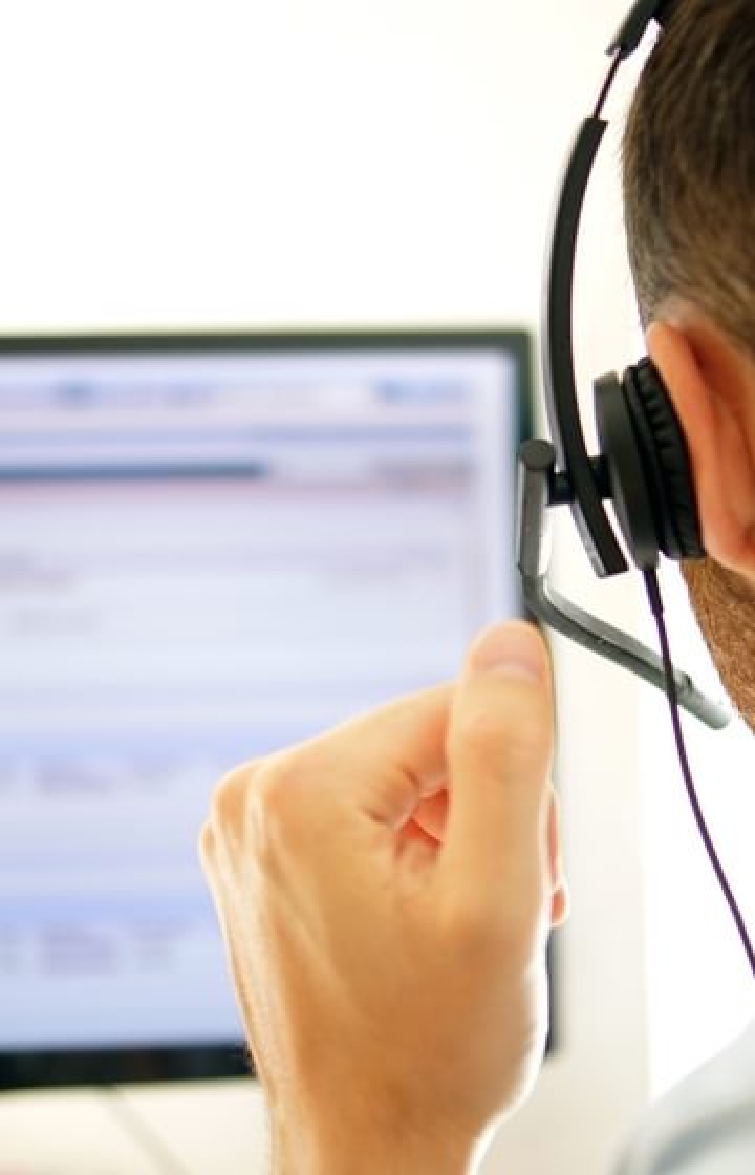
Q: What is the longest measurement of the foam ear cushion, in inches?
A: 2.2 in
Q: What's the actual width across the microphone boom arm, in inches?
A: 0.4 in
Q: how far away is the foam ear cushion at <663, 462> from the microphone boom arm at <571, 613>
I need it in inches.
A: 3.2 in
